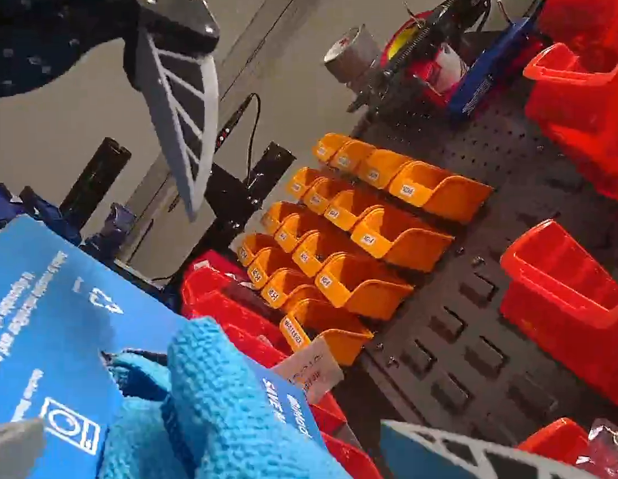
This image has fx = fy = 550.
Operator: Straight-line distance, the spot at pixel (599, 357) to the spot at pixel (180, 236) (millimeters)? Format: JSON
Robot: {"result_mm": 2158}
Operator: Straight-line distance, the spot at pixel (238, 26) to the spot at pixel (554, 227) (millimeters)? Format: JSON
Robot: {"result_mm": 2319}
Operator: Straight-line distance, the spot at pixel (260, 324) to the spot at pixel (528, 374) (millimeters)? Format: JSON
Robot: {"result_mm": 353}
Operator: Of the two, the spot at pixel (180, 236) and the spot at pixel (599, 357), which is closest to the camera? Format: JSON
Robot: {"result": "spot at pixel (599, 357)"}
